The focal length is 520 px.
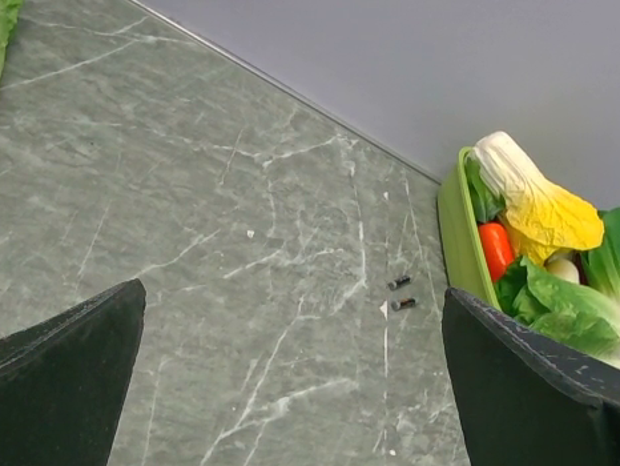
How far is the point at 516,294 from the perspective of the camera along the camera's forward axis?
23.69 inches

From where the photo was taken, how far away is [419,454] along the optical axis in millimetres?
506

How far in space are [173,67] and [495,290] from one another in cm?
47.9

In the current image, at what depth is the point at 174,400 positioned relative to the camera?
409 mm

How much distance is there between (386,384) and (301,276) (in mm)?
142

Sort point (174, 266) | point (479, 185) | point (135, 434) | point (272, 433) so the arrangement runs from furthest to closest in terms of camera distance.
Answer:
point (479, 185) > point (174, 266) > point (272, 433) > point (135, 434)

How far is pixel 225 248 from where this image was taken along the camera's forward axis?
525 mm

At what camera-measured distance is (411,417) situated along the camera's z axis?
52.7cm

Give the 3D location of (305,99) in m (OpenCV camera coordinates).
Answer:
(-0.007, -0.195, 0.761)

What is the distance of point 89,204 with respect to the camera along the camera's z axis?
1.539ft

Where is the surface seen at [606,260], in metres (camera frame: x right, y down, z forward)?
(0.407, 0.038, 0.707)

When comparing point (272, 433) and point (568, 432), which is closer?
point (568, 432)

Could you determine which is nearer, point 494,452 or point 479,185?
point 494,452

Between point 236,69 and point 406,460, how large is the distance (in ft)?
1.735

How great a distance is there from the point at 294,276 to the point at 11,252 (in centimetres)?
26.4

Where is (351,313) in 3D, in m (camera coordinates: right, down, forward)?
(0.046, 0.087, 0.566)

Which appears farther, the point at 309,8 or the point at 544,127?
the point at 544,127

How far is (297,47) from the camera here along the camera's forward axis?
2.372 ft

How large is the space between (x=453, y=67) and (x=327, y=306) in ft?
1.272

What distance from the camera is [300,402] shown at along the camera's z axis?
468 millimetres

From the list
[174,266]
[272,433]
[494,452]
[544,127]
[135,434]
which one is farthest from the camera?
[544,127]

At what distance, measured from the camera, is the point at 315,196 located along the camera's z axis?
0.648 metres

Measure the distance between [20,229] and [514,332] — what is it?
1.376ft
